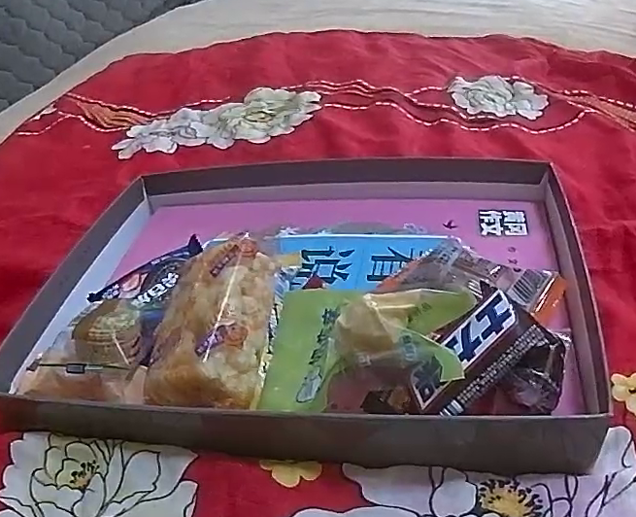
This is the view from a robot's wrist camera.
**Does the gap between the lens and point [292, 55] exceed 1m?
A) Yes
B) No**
B)

